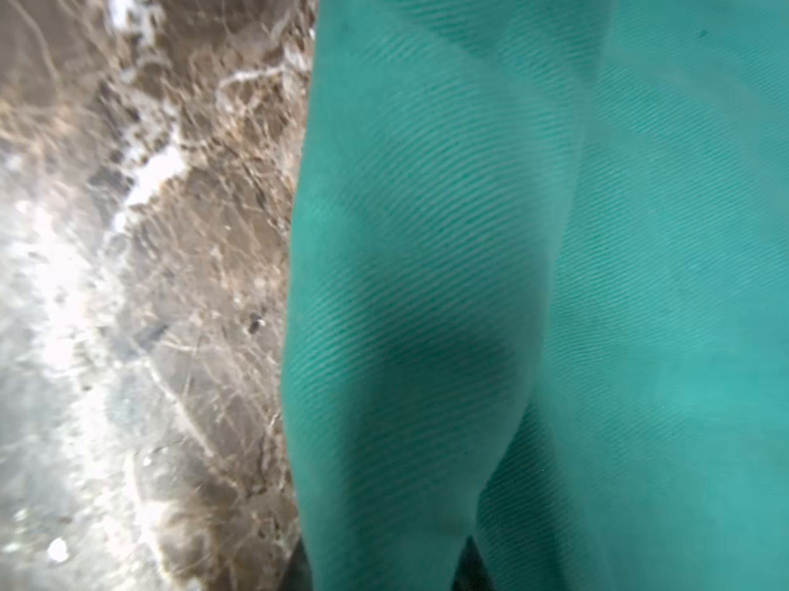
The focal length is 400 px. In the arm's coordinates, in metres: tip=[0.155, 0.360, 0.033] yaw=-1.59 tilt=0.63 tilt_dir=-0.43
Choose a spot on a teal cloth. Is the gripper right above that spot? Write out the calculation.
Teal cloth: pixel (617, 360)
Spot straight below the gripper: (357, 480)
Gap right in the image: about 0.077 m
Gap up in the image: about 0.034 m
Image right, in the arm's axes = (cos(yaw), sin(yaw)) = (cos(-1.59), sin(-1.59)) = (-0.019, -1.000)
Image up, in the arm's axes = (-sin(yaw), cos(yaw)) = (1.000, -0.019)
Move = gap right * image right + gap up * image up = 0.077 * (-0.019, -1.000) + 0.034 * (1.000, -0.019) = (0.033, -0.078) m
Goal = tip + move = (0.155, 0.360) + (0.033, -0.078) = (0.188, 0.282) m
Length of the move = sqrt(0.033^2 + (-0.078)^2) = 0.085 m
Lined up (within 0.02 m)? 0.085 >= 0.02, so no
